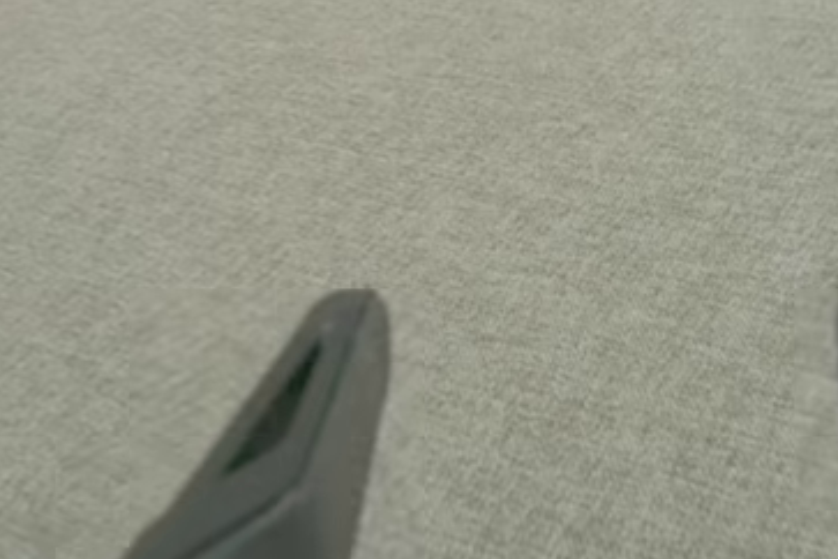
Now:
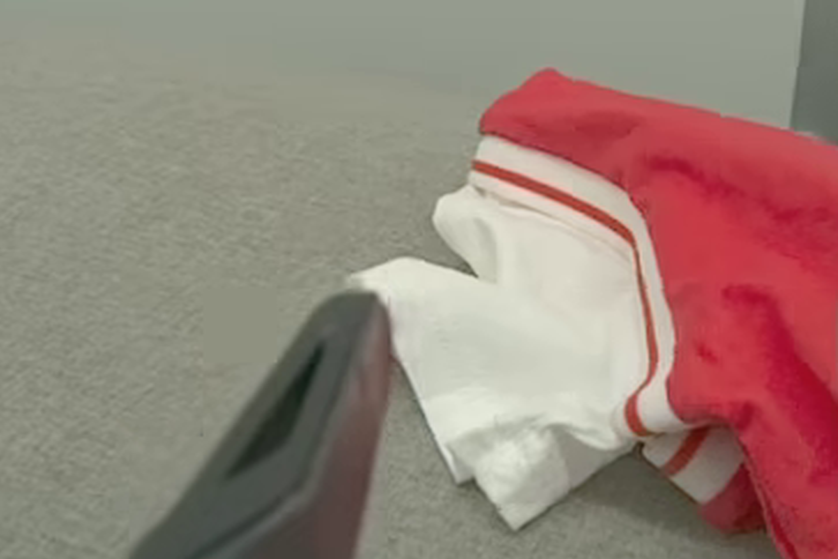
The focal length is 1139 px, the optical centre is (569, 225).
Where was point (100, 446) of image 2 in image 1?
[106, 479]
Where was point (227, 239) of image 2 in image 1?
[323, 137]
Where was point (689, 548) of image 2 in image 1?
out of view
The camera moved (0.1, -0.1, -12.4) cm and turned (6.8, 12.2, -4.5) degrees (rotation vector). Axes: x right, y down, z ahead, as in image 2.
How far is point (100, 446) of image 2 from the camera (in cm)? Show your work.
In image 1: (106, 479)
Lens distortion: small
Without the rotation = (106, 479) rotated by (-6.8, -12.2, 4.5) degrees = (-261, 614)
Shift in x = -261 - 100 = -361 px
Pixels from centre = -261 - 569 = -830 px
Depth = (focal length · move right - pixels from centre · move ahead) / shift = (1139 · 0.1 - (-830) · (-12.4)) / (-361) = (113.9 - 10292) / (-361) = -10178.1 / (-361) = 28.2 cm
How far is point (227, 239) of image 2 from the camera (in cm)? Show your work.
In image 1: (323, 137)
Lens distortion: small
Without the rotation = (323, 137) rotated by (-6.8, -12.2, 4.5) degrees = (57, 241)
Shift in x = 57 - 227 = -170 px
Pixels from centre = 57 - 569 = -512 px
Depth = (focal length · move right - pixels from centre · move ahead) / shift = (1139 · 0.1 - (-512) · (-12.4)) / (-170) = (113.9 - 6348.8) / (-170) = -6234.9 / (-170) = 36.7 cm
